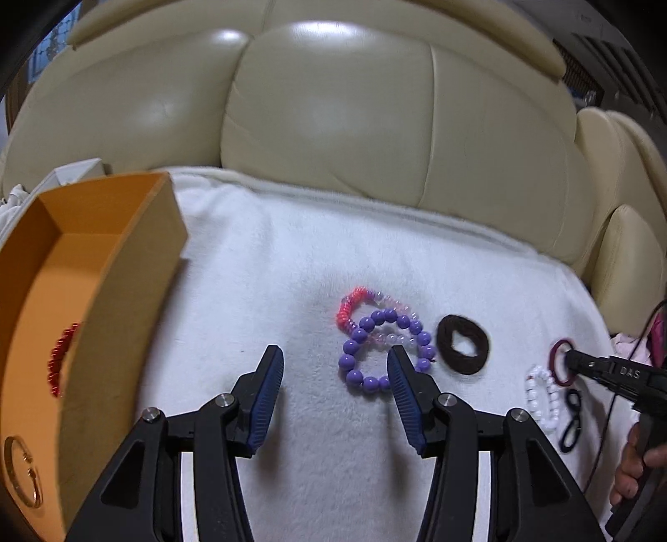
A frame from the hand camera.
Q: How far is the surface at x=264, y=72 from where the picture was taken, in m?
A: 0.224 m
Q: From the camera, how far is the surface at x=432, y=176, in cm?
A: 24.8 cm
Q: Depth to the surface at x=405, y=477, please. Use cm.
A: 10.7 cm
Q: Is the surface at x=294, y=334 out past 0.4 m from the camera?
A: no
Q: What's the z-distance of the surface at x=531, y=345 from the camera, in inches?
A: 7.2 in
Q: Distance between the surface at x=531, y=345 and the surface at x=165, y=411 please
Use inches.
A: 11.3 in
